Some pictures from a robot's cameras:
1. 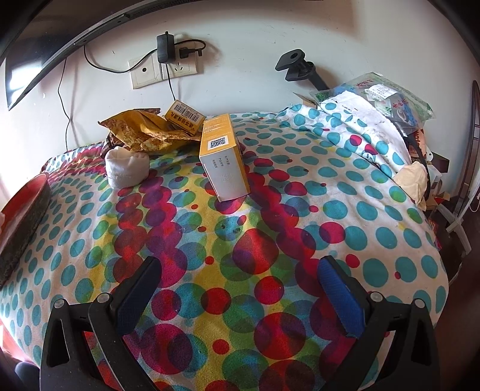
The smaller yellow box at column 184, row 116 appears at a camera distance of 222 mm.
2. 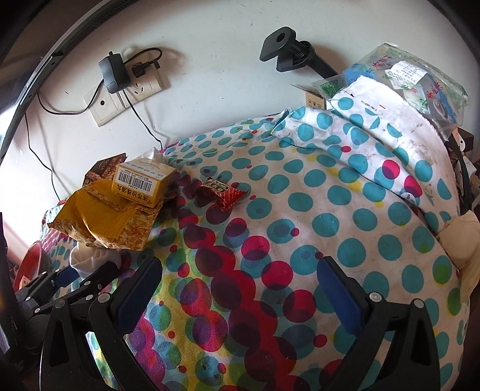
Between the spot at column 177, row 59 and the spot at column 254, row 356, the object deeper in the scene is the spot at column 177, row 59.
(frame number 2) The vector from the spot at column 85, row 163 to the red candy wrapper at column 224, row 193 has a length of 424 mm.
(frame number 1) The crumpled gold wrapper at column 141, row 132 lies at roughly 186 mm from the camera.
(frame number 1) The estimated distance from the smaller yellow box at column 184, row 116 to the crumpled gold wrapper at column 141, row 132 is 66 mm.
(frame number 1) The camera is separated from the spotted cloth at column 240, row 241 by 136 mm.
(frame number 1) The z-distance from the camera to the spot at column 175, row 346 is 80 mm.
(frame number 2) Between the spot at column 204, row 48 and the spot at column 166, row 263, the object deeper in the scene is the spot at column 204, row 48.
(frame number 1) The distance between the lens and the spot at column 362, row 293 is 64 mm.
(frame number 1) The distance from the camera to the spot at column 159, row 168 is 241 mm.
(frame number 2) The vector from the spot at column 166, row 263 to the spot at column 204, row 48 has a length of 335 mm.
